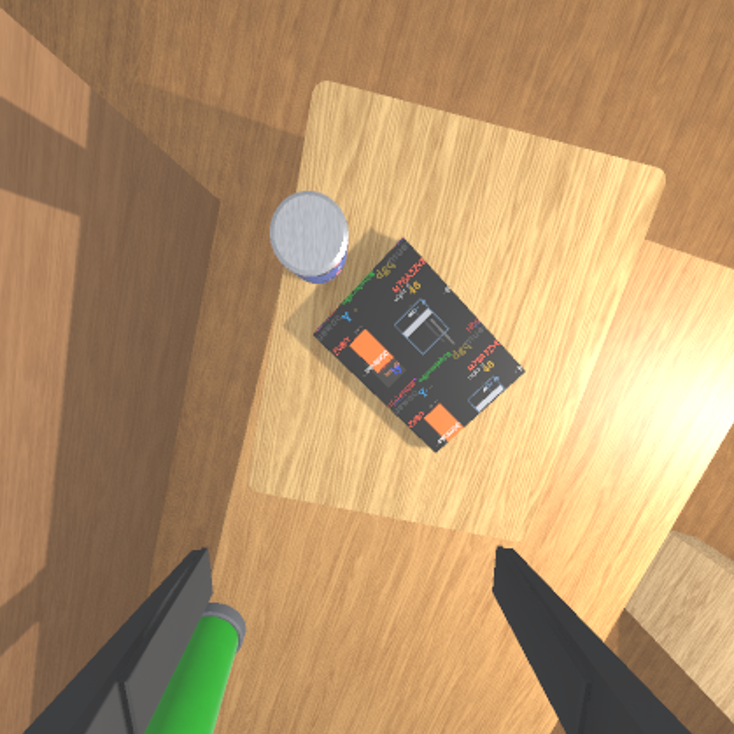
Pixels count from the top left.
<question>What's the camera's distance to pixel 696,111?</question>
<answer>Roughly 1.173 metres.</answer>
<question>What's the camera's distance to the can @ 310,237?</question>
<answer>Roughly 0.327 metres.</answer>
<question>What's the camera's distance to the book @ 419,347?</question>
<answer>Roughly 0.452 metres.</answer>
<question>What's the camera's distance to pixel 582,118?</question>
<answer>Roughly 1.152 metres.</answer>
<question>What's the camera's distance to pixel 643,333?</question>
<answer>Roughly 0.489 metres.</answer>
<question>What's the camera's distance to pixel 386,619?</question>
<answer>Roughly 0.525 metres.</answer>
